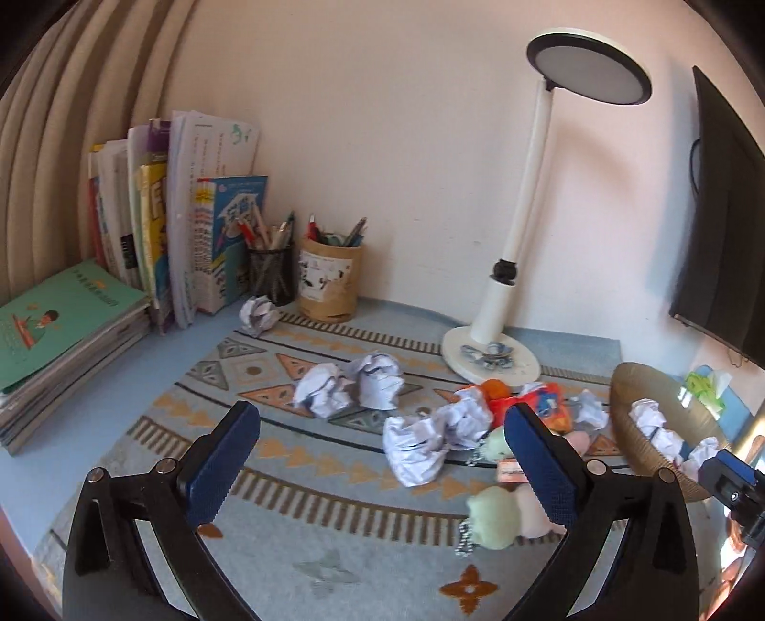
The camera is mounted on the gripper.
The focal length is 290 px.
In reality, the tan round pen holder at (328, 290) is 9.0 cm wide.
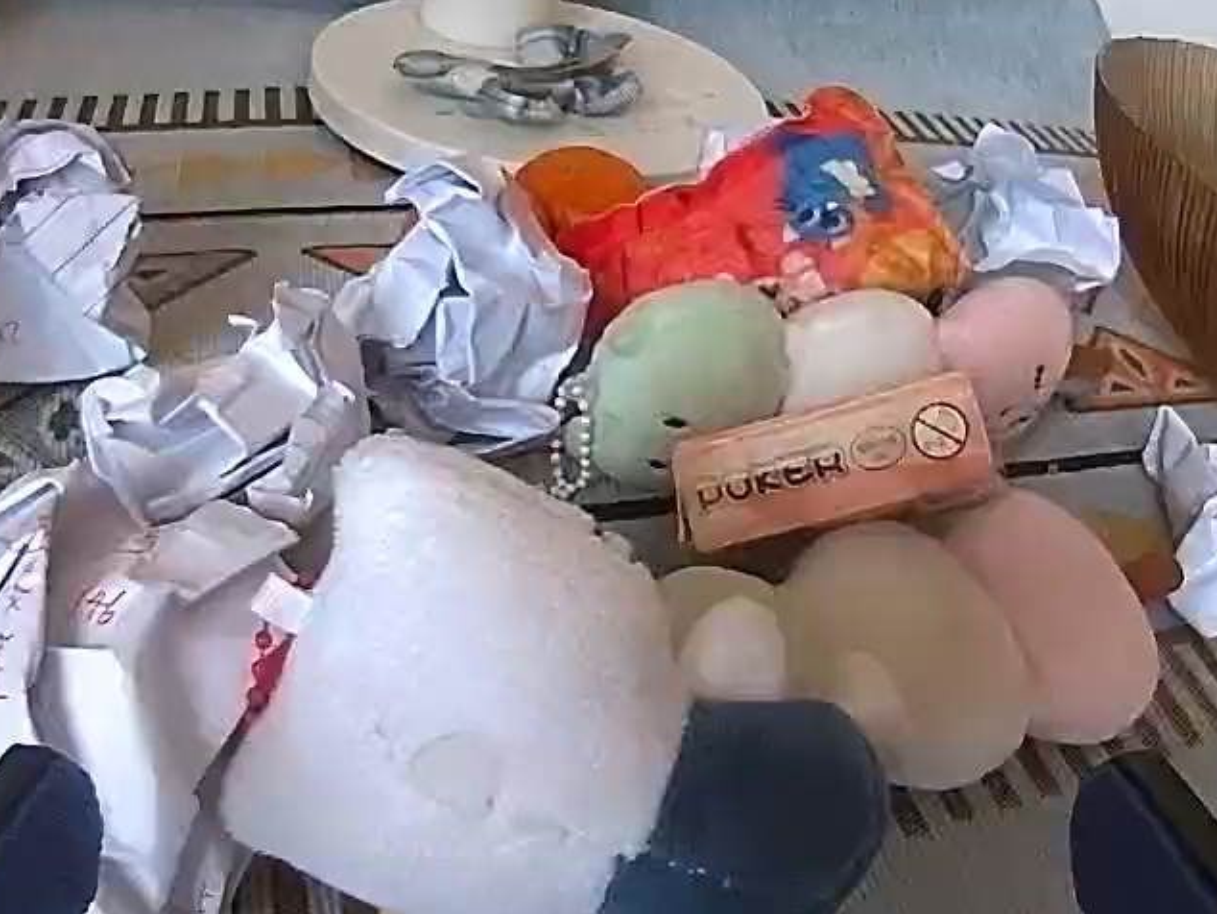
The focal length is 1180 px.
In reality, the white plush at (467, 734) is 4.5 cm wide.
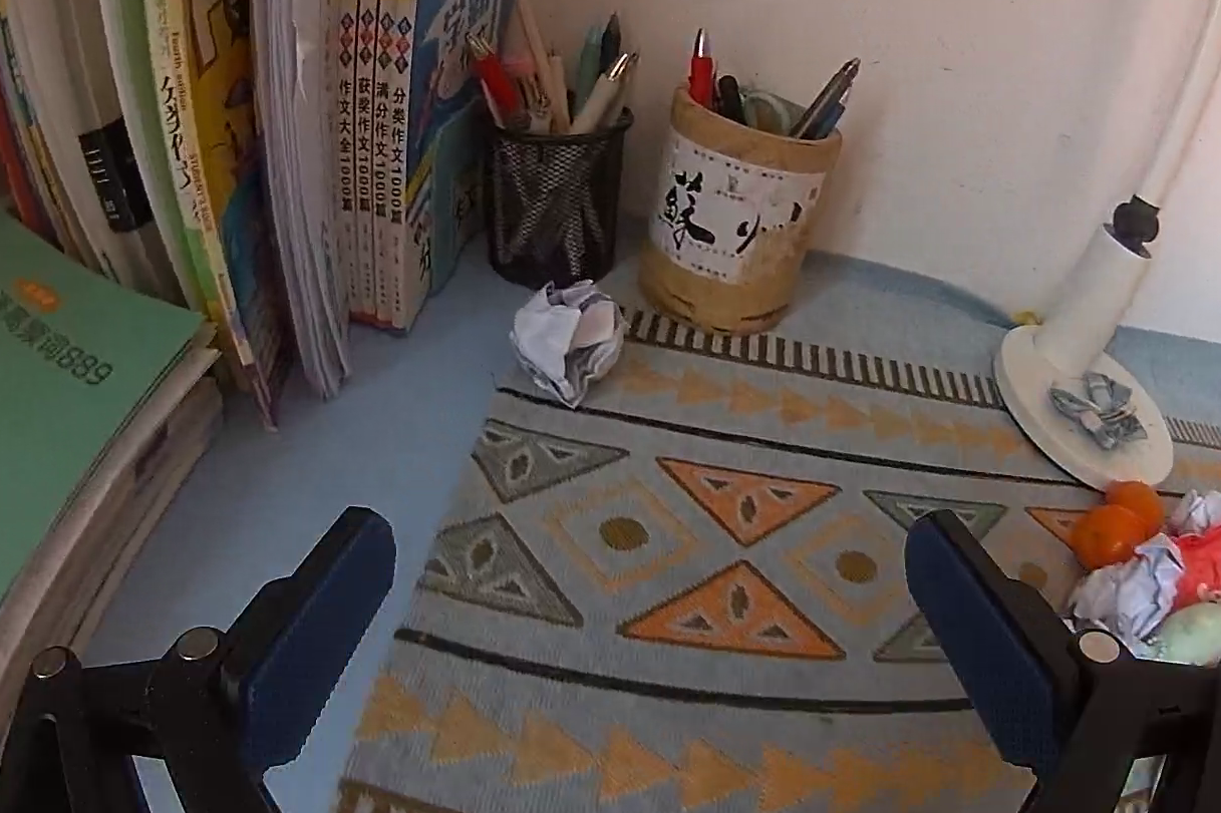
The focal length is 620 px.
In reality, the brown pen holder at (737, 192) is 8.6 cm wide.
